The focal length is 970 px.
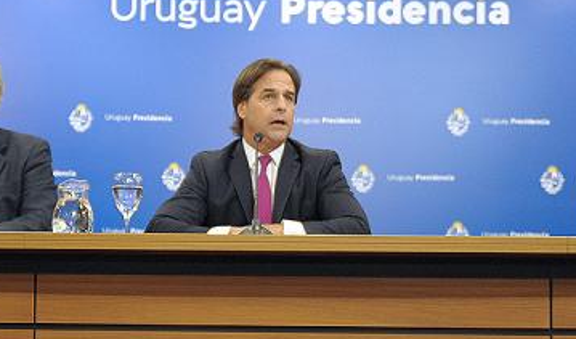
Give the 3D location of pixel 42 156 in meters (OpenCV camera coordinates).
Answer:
(-0.95, -0.05, 3.70)

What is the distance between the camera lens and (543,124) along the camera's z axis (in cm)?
500

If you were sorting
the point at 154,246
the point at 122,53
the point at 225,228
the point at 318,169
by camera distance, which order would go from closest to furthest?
the point at 154,246, the point at 225,228, the point at 318,169, the point at 122,53

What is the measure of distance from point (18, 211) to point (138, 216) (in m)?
1.31

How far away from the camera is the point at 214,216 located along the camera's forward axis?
364 centimetres

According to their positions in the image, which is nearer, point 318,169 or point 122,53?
point 318,169

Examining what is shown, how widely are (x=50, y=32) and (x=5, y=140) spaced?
4.53 feet

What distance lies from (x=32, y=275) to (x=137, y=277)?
0.93ft

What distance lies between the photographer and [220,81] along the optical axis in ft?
16.3

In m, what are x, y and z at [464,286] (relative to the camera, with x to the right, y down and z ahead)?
(0.47, 0.32, 2.62)

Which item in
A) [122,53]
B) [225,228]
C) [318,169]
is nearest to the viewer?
[225,228]

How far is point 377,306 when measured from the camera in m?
2.61

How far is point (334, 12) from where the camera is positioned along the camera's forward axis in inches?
197

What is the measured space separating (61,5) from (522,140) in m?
2.46

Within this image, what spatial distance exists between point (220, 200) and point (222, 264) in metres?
1.00

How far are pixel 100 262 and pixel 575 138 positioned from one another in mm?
3121

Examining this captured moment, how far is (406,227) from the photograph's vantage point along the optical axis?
4.98 metres

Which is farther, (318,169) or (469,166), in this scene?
(469,166)

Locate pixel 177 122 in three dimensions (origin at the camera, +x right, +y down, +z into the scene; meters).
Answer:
(-0.57, -0.24, 4.96)

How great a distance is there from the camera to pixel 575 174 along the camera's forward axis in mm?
4983

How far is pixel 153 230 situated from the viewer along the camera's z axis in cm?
332

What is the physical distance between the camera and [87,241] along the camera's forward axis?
8.27ft

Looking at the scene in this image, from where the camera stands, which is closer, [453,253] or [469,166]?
[453,253]
